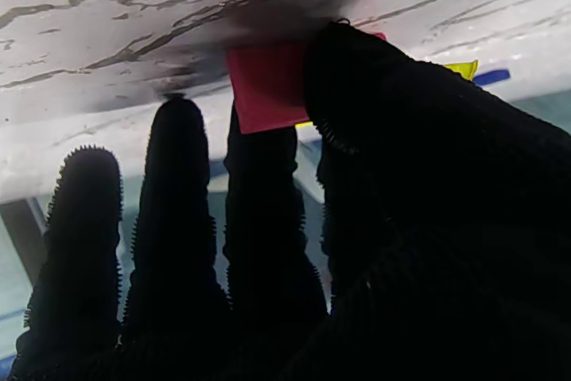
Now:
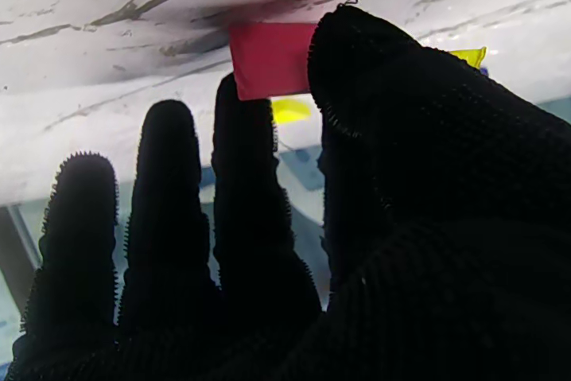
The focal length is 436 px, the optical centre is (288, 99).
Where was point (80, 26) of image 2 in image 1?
[75, 70]
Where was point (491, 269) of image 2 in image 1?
on the gripper
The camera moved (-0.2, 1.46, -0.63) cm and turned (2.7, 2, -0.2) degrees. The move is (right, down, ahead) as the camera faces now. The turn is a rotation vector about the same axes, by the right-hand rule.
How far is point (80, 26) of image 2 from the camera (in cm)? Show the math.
In image 1: (75, 70)
Lens distortion: small
With the camera's turn undone = (75, 70) rotated by (-2.7, -2, 0.2) degrees = (56, 89)
Parallax in y = 89 − 26 = 63 px
Pixels from centre = 89 − 99 = -10 px
Depth = (focal length × move down − pixels from centre × move ahead) / parallax = (436 × 1.46 − (-10) × (-0.63)) / 63 = (636.56 − 6.3) / 63 = 630.26 / 63 = 10.0 cm
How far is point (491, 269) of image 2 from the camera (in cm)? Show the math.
In image 1: it moves with the camera, so can't triangulate
Estimated depth ≈ 4.0 cm
